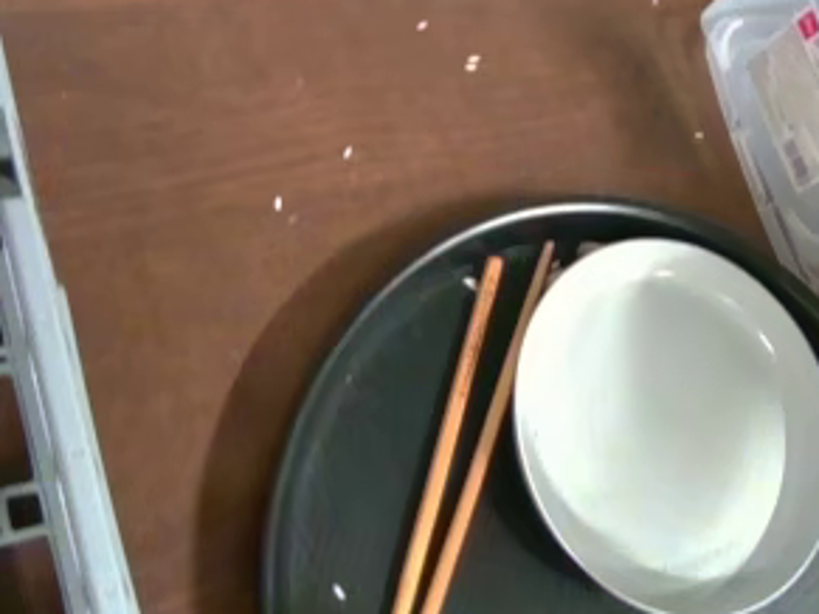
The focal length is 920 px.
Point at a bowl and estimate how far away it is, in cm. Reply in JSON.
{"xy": [671, 401], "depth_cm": 46.5}
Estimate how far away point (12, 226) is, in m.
0.267
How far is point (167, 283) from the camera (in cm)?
38.3
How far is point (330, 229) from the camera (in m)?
0.421
